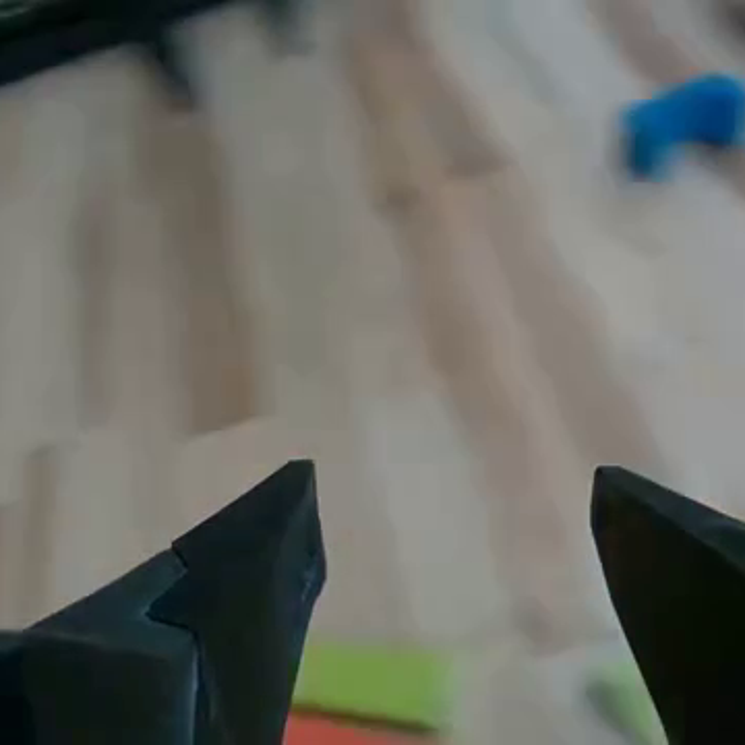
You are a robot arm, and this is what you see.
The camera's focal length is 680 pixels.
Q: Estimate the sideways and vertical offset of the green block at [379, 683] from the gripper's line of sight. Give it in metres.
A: left 0.018, down 0.141
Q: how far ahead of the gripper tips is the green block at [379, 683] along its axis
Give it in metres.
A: 0.100
